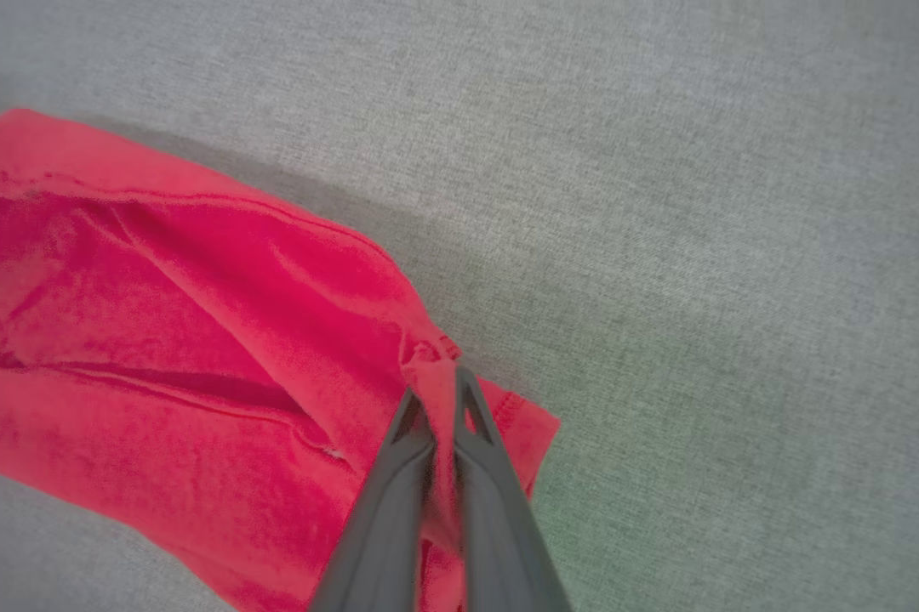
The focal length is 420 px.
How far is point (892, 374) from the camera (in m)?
0.137
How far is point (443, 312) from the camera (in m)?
0.165
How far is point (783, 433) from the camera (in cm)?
13.9
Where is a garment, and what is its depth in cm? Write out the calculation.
Position in the image: (190, 337)
Edge pixels: (115, 518), (254, 190)
Size in pixels = sqrt((254 - 115)**2 + (518 - 190)**2) = 356 px
Real size ~ 13.3 cm
Depth = focal length * real size / size in pixels = 420 * 13.3 / 356 = 15.7 cm
